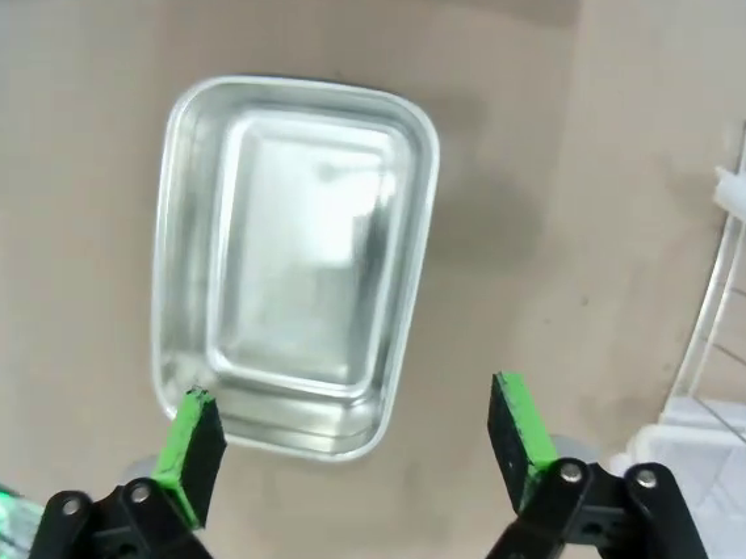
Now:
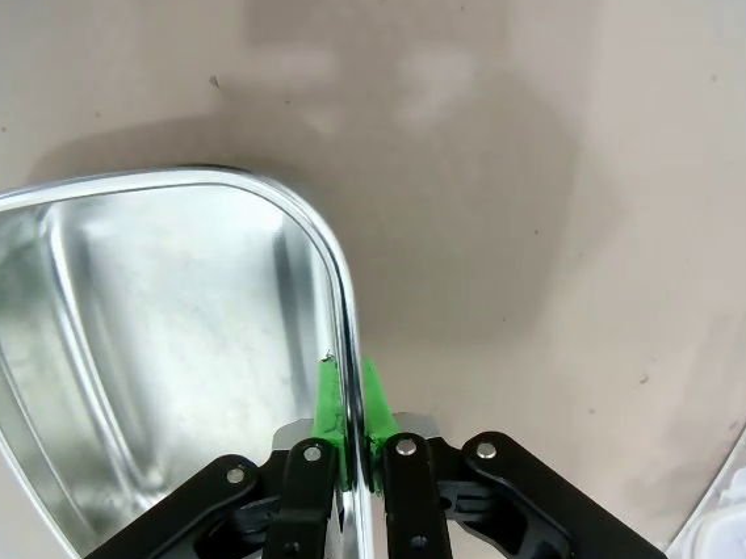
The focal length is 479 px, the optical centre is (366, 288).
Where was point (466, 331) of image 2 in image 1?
[463, 244]
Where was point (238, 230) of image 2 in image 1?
[334, 162]
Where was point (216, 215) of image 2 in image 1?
[323, 151]
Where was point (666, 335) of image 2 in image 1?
[599, 269]
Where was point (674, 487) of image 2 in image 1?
[623, 418]
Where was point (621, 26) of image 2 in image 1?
[562, 70]
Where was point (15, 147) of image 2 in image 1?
[194, 93]
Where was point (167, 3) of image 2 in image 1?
[314, 30]
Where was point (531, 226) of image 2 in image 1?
[504, 180]
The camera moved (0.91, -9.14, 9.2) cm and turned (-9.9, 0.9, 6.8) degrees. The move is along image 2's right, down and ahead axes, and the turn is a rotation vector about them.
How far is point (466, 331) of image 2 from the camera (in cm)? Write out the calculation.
Same point in image 1: (463, 244)
Lens distortion: small
Corrected for the turn = (463, 244) rotated by (9.9, -0.9, -6.8) degrees = (447, 148)
Shift in y = 148 - 331 = -183 px
Pixels from centre = 148 - 288 = -140 px
Depth = (focal length × move down - pixels from centre × move ahead) / shift = (479 × (-9.14) - (-140) × 9.2) / (-183) = (-4378.06 - (-1288)) / (-183) = -3090.06 / (-183) = 16.9 cm
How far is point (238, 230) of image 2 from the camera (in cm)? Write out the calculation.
Same point in image 1: (334, 162)
Lens distortion: small
Corrected for the turn = (334, 162) rotated by (9.9, -0.9, -6.8) degrees = (303, 74)
Shift in y = 74 - 230 = -156 px
Pixels from centre = 74 - 288 = -214 px
Depth = (focal length × move down - pixels from centre × move ahead) / shift = (479 × (-9.14) - (-214) × 9.2) / (-156) = (-4378.06 - (-1968.8)) / (-156) = -2409.26 / (-156) = 15.4 cm
